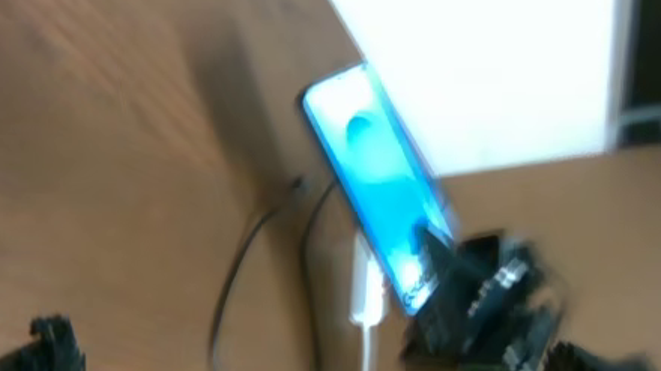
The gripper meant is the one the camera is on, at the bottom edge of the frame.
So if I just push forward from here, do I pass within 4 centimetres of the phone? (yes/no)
No

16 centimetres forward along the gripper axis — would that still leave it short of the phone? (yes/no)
Yes

